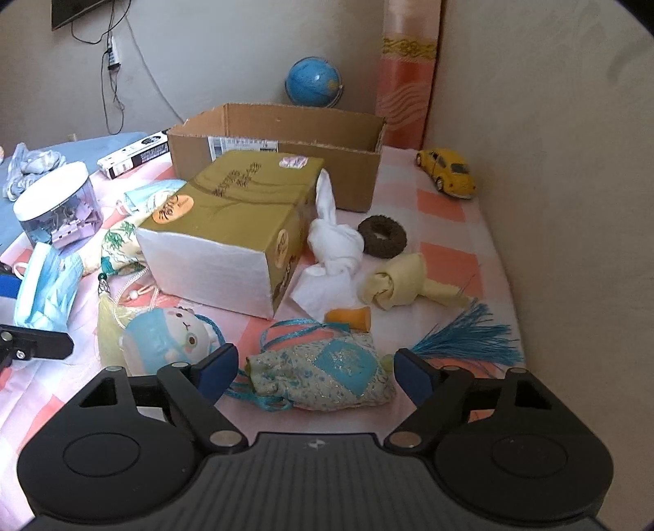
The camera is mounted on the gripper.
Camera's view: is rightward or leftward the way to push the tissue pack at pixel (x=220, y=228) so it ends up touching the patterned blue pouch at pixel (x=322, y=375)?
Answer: rightward
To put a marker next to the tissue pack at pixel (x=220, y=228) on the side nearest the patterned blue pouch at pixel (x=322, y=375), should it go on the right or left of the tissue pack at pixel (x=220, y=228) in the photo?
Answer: right
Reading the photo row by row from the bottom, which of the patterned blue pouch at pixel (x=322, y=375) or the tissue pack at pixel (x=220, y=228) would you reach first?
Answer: the patterned blue pouch
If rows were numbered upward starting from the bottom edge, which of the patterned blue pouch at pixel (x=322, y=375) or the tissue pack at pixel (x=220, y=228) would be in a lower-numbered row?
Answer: the patterned blue pouch
